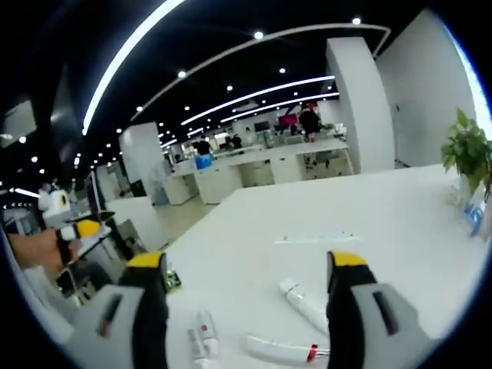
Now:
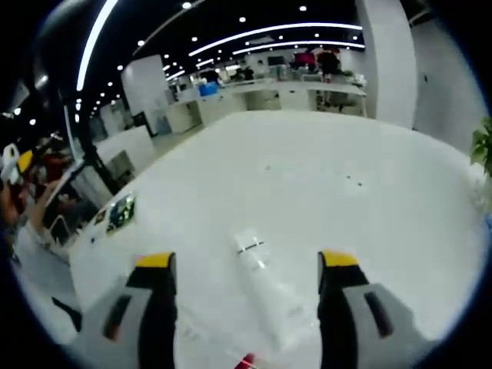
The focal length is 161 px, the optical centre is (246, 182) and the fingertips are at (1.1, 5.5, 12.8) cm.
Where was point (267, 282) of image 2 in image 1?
[309, 307]
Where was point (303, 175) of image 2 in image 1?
[311, 239]
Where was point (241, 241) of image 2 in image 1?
[284, 286]
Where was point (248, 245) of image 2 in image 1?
[289, 288]
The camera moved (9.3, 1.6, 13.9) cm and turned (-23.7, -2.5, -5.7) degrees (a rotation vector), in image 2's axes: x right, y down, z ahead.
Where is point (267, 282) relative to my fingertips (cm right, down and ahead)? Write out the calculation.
Match in image 1: (309, 307)
Lens distortion: too large to triangulate
Depth ≈ 18.6 cm
Right of the camera ≈ 2.8 cm
Down from the camera ≈ 13.6 cm
Offset = (right, down, depth) - fingertips = (2.8, 13.6, 18.6) - (1.1, 5.5, 12.8) = (1.7, 8.1, 5.8) cm
Between the fingers? no
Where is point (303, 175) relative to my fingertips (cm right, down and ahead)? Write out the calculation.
Match in image 1: (311, 239)
Lens distortion: too large to triangulate
Depth ≈ 35.2 cm
Right of the camera ≈ 12.8 cm
Down from the camera ≈ -1.6 cm
Offset = (right, down, depth) - fingertips = (12.8, -1.6, 35.2) - (1.1, 5.5, 12.8) = (11.7, -7.1, 22.4) cm
Between the fingers? no
